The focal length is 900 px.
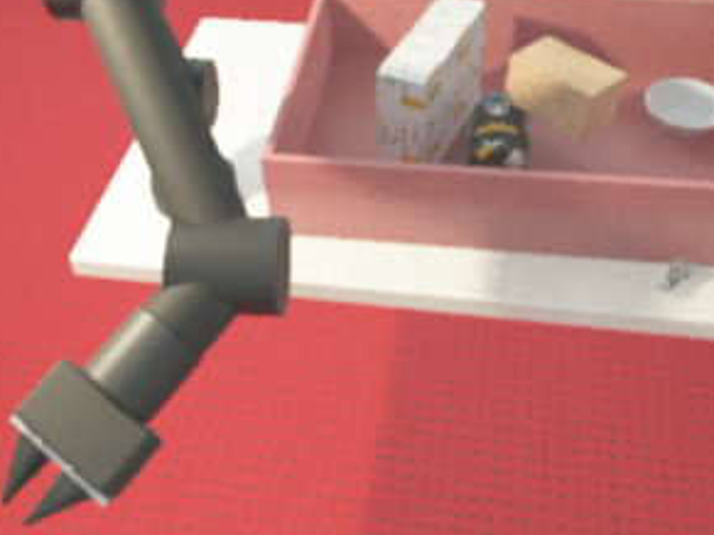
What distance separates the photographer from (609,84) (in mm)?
1045

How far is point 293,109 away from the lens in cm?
110.8

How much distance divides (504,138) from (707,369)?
4.043 feet

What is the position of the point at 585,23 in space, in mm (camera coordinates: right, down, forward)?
(326, -349, 1248)

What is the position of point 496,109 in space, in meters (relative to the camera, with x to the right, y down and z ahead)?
(0.176, -0.200, 1.113)

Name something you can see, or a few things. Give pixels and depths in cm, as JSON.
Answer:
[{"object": "bowl", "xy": [685, 106], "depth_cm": 121.8}, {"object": "box", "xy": [563, 87], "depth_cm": 104.8}, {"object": "jar", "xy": [499, 136], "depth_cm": 107.6}]

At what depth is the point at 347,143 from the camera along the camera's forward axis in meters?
1.20

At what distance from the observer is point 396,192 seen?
1012 mm

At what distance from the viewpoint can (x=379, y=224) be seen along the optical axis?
1053mm

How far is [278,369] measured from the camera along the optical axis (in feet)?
6.94

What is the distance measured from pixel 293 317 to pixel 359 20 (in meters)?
1.05

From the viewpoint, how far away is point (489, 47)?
1.30 metres

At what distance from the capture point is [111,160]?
265.3 centimetres
